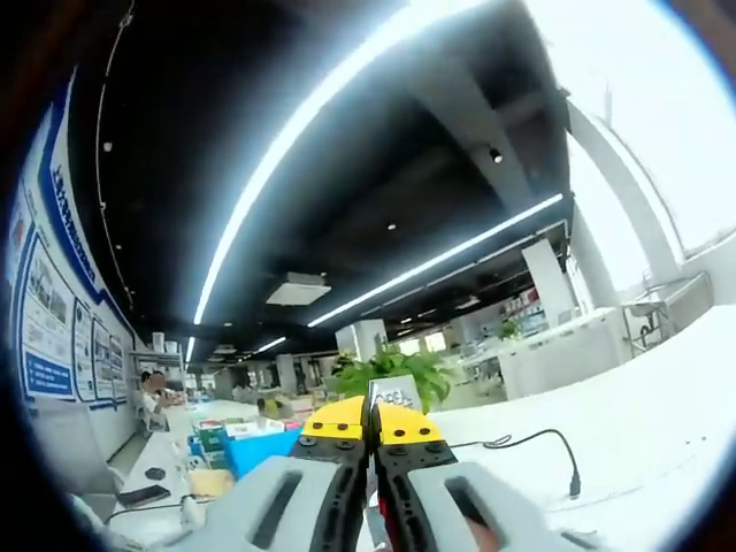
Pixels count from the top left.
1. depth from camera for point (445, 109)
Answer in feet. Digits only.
5.6
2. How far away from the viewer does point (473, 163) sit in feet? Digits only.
7.8
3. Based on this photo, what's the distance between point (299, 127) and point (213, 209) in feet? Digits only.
4.9
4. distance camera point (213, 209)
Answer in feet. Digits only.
6.9
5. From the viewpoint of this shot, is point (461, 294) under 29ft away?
yes
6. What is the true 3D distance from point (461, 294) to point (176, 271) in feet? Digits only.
17.8
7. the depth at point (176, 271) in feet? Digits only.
9.0
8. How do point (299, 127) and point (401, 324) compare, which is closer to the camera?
point (299, 127)
